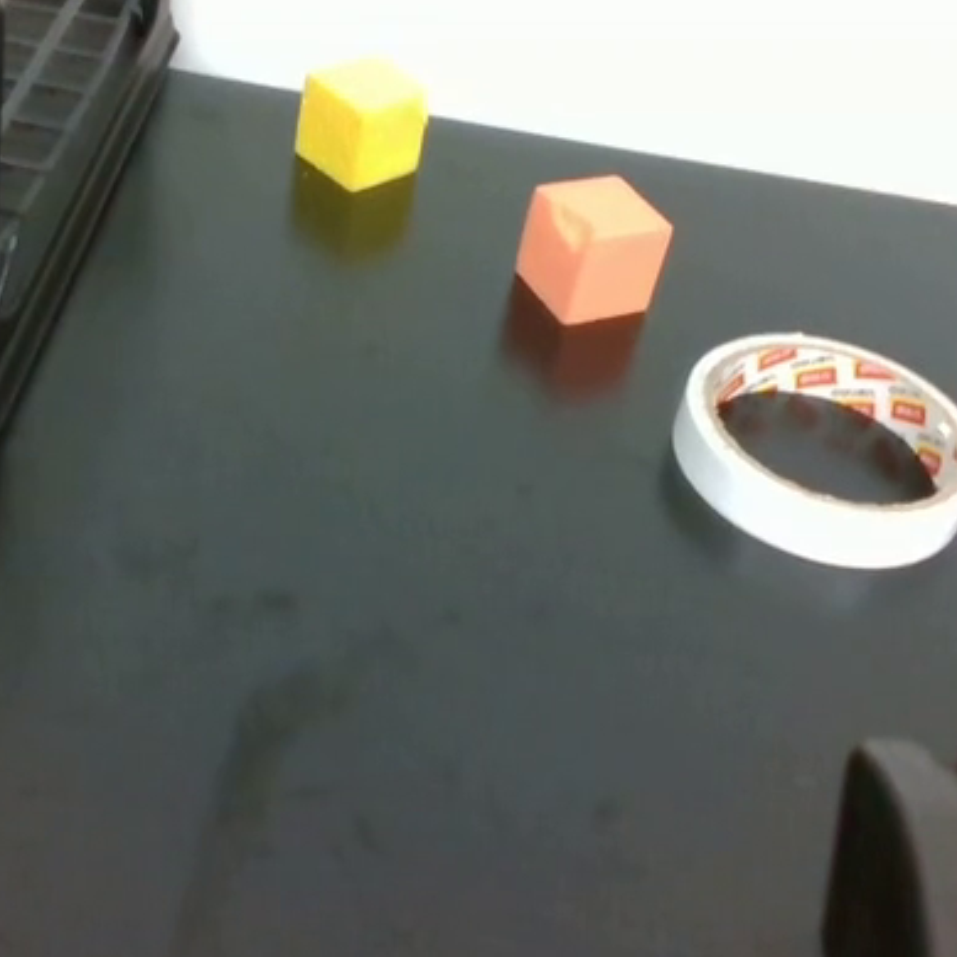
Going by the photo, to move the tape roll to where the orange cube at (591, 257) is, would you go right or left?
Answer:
left
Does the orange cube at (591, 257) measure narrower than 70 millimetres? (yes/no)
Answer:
Yes.
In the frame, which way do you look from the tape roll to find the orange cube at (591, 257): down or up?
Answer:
up
